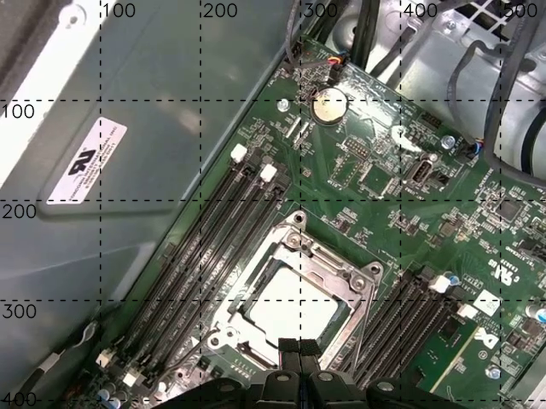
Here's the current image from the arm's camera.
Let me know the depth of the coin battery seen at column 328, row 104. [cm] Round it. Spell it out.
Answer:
Twenty centimetres.
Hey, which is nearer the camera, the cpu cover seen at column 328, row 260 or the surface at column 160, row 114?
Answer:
The surface at column 160, row 114.
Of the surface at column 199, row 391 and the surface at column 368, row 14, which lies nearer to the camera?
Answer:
The surface at column 199, row 391.
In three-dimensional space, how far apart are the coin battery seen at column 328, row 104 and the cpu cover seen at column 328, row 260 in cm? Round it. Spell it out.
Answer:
Nine centimetres.
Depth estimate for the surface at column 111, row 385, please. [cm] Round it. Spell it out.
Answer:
Twenty-two centimetres.
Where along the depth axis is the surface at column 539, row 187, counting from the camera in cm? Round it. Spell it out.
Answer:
Nineteen centimetres.
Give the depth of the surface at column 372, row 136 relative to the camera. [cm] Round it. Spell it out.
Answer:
Twenty centimetres.
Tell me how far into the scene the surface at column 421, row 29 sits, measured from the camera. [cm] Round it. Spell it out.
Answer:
Twenty-one centimetres.
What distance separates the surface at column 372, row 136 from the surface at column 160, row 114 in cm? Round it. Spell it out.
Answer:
Thirteen centimetres.
